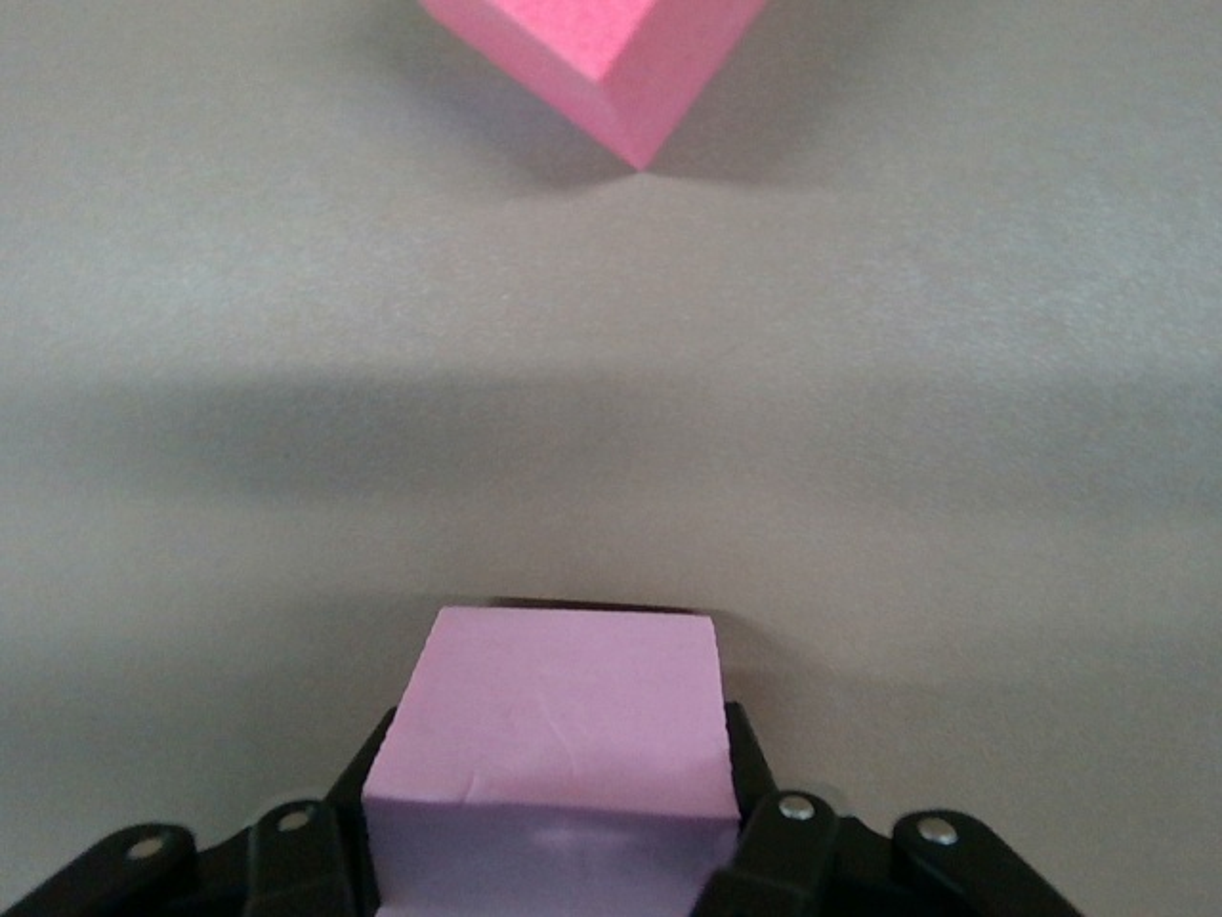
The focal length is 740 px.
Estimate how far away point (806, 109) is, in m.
0.156
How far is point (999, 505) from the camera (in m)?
0.163
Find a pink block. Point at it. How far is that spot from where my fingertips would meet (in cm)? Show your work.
Where the fingertips would meet: pixel (567, 730), depth ≈ 16.4 cm
Pink block: pixel (548, 782), depth ≈ 11.3 cm
Ahead = object depth − fingertip depth = 11.3 − 16.4 = -5.1 cm
Right of the fingertips ≈ 0.1 cm
Down from the fingertips ≈ -1.1 cm
Total distance = √(ahead² + right² + down²) = √((-5.1)² + 0.1² + (-1.1)²) = 5.2 cm
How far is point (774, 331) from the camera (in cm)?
16.3
